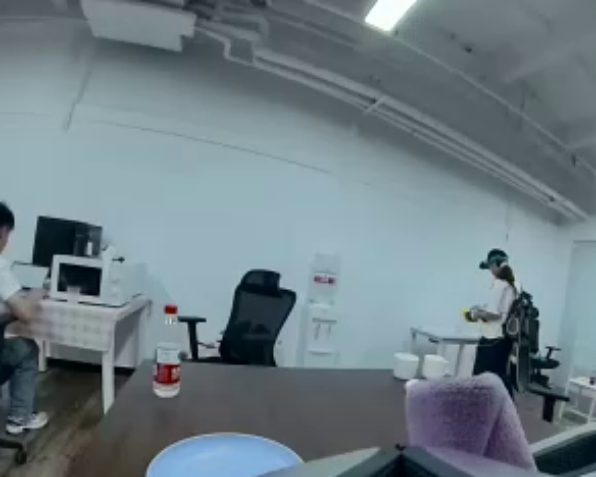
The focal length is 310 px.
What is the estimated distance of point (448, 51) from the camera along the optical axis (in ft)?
10.351

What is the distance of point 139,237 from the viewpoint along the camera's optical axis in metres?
2.970

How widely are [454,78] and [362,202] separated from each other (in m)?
1.929

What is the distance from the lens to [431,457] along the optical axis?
7.6cm

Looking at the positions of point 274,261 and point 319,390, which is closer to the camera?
point 319,390

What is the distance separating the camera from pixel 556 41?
7.738 feet

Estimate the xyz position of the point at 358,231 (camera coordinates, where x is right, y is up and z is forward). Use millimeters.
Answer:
(656, 90, 3430)

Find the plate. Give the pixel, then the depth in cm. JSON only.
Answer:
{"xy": [221, 461], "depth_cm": 48.1}

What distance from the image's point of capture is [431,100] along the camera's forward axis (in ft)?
11.592

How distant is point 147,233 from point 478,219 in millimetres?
3997

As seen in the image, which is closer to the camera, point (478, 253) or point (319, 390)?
point (319, 390)

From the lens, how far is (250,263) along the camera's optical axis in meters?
3.158

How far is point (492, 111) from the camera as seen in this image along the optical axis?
11.942 ft

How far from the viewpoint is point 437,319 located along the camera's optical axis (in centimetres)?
340.8

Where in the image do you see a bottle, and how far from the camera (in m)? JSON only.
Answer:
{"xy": [164, 376], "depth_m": 0.760}

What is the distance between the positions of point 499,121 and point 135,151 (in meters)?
4.471

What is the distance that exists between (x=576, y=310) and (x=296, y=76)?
17.973 ft

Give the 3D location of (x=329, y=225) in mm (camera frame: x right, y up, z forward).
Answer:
(333, 148, 3386)

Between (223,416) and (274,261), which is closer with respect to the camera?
(223,416)
